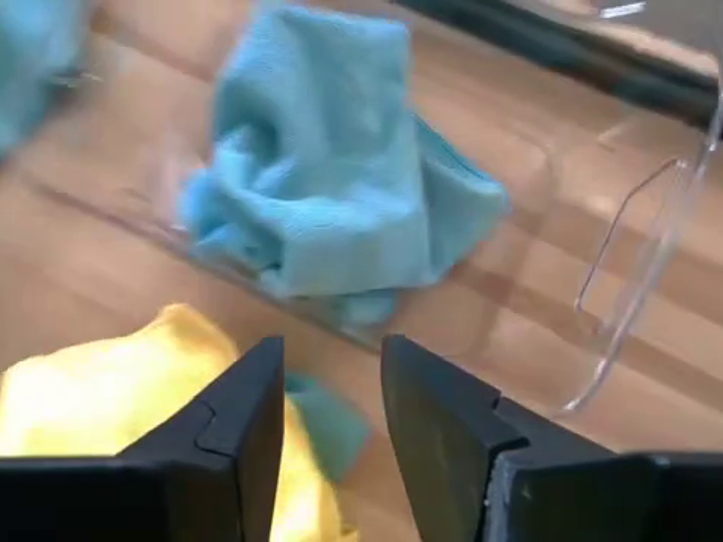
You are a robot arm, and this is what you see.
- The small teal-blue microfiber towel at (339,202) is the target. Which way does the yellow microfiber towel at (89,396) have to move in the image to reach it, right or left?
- right
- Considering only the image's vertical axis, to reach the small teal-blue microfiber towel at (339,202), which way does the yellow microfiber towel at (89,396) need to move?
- up
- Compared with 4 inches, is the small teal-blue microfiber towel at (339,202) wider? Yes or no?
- yes
